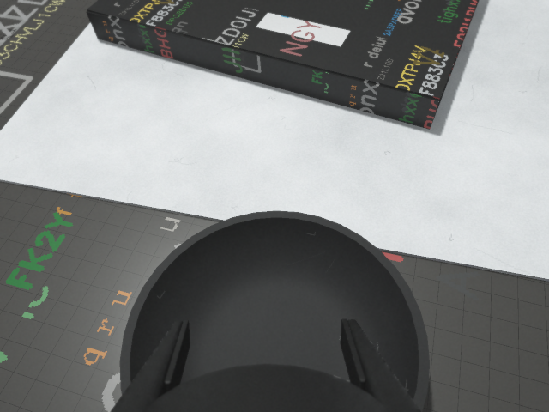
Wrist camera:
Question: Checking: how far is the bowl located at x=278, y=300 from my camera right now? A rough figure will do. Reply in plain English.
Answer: The depth is 6 in.

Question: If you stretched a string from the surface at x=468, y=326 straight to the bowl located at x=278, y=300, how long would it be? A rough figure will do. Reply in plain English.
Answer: Estimated: 3 in.

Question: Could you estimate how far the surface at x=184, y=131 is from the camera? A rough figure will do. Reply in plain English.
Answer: The camera is 9 in from the surface at x=184, y=131.

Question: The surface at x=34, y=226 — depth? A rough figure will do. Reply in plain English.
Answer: Looks like 8 in.

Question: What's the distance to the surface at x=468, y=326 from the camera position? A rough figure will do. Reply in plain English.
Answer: Maybe 6 in.

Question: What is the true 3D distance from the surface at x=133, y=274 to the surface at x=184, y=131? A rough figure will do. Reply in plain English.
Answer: Approximately 3 in.

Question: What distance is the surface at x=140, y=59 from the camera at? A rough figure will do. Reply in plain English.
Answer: Looks like 10 in.

